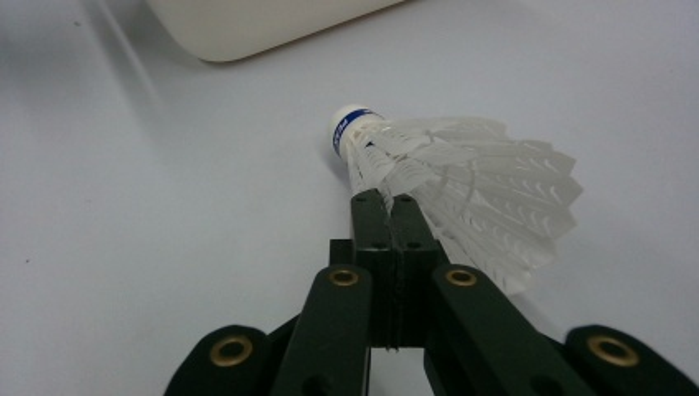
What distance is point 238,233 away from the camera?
0.153 metres

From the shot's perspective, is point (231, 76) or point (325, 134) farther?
point (231, 76)

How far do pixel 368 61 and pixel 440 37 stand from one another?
0.058m

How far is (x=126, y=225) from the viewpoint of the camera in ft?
0.515

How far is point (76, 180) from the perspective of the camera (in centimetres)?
17.4

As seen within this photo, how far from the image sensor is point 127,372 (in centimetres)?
12.0

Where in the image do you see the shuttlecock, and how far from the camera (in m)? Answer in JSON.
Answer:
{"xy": [445, 183], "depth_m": 0.127}

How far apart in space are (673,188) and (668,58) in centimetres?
11.6

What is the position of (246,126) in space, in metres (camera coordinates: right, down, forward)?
(-0.055, -0.039, 0.194)

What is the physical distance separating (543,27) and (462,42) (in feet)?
0.204

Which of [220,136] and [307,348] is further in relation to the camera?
[220,136]

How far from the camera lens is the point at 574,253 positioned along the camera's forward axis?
14.3cm

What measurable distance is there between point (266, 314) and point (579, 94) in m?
0.205

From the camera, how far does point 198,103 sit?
208mm

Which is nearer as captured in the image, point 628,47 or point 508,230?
point 508,230

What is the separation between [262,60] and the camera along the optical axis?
0.763ft

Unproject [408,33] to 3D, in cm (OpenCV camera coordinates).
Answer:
(4.1, -11.4, 24.8)

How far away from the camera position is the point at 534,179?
0.380 feet
